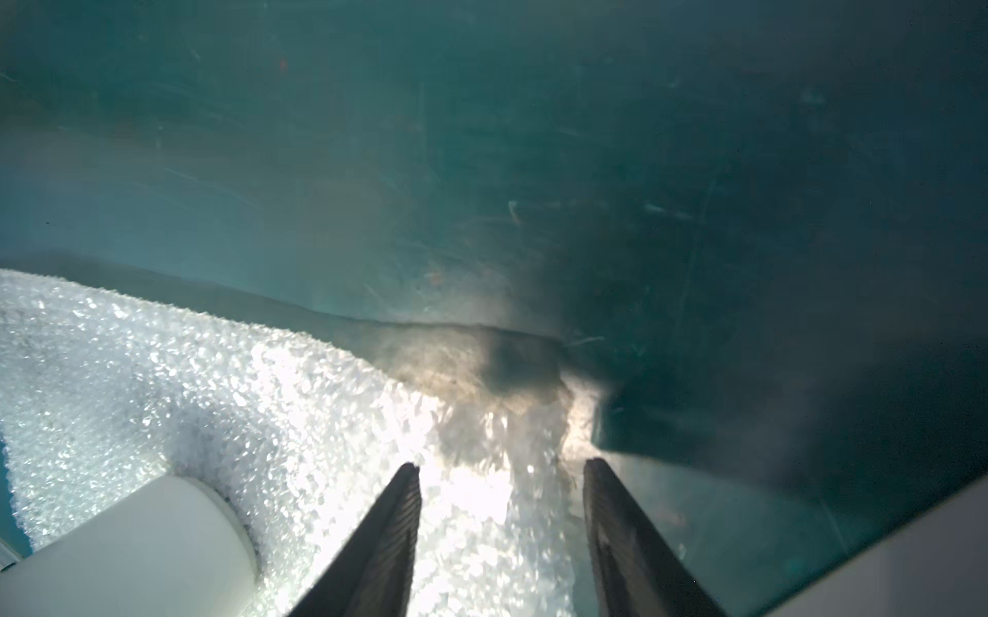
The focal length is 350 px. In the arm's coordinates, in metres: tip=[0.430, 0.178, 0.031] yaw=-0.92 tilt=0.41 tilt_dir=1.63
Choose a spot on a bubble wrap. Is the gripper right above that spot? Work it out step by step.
Bubble wrap: pixel (142, 391)
Going straight down, the gripper lands at: (513, 455)
Offset right in the image: about -0.208 m
Offset up in the image: about -0.017 m (measured in the arm's xy plane; from this camera angle, the point appears above the landing spot)
Image right, in the arm's axes = (cos(yaw), sin(yaw)) = (cos(-0.92), sin(-0.92)) = (0.606, -0.796)
Image up, in the arm's axes = (-sin(yaw), cos(yaw)) = (0.796, 0.606)
Move = offset right * image right + offset up * image up = -0.208 * (0.606, -0.796) + (-0.017) * (0.796, 0.606) = (-0.140, 0.155) m
New position = tip + move = (0.430, 0.178) + (-0.140, 0.155) = (0.290, 0.333) m
Distance to move = sqrt((-0.140)^2 + 0.155^2) = 0.209 m
Lined up (within 0.02 m)? 0.209 >= 0.02, so no
